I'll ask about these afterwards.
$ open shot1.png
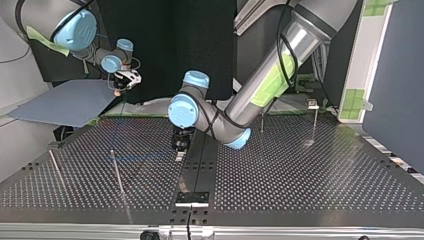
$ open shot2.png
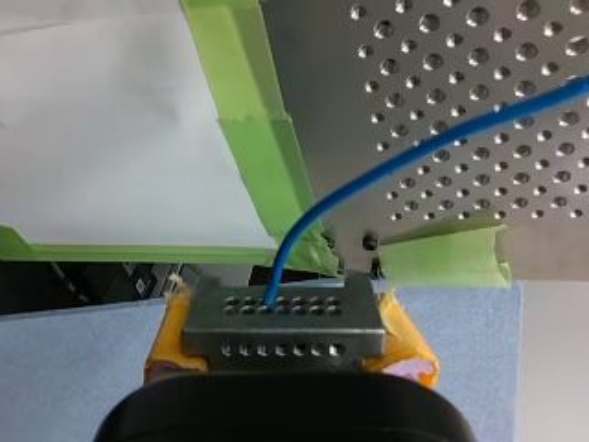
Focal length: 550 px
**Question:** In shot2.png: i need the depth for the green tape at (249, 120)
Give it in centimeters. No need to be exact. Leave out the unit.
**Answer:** 32

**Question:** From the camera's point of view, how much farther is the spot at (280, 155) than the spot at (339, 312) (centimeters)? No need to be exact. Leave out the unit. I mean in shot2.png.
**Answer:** 22

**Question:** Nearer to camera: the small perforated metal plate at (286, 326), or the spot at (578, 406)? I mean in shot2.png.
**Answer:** small perforated metal plate at (286, 326)

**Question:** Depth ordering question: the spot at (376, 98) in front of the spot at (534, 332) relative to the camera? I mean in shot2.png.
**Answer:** yes

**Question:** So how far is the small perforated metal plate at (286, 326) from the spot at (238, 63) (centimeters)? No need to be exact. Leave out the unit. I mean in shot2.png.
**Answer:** 21

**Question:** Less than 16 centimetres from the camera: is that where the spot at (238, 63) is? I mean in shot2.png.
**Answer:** no

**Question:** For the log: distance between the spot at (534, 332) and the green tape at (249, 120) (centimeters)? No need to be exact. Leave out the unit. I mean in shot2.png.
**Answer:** 37

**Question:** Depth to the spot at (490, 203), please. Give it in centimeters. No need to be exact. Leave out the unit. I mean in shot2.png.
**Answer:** 33

